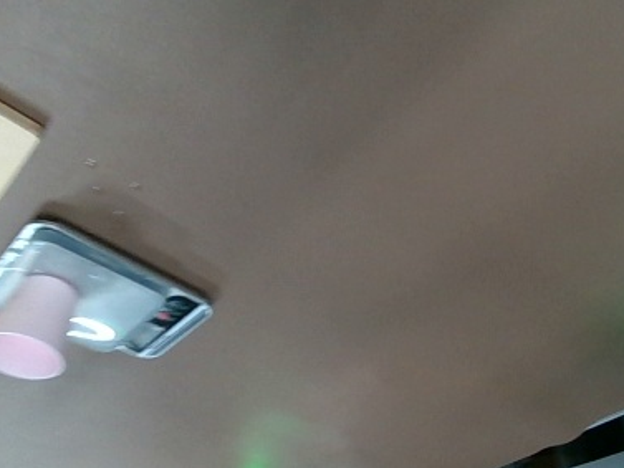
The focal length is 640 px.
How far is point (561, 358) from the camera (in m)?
0.827
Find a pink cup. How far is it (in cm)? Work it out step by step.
Position in the image: (22, 343)
Endpoints: (16, 375), (34, 275)
Size in pixels = √((34 - 16)² + (375 - 275)²) = 102 px
Physical size ≈ 9.9 cm
Distance from the camera = focal length × physical size / size in pixels = 640 × 9.9 / 102 = 62.1 cm
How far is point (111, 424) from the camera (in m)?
0.975
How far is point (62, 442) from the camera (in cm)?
102.2
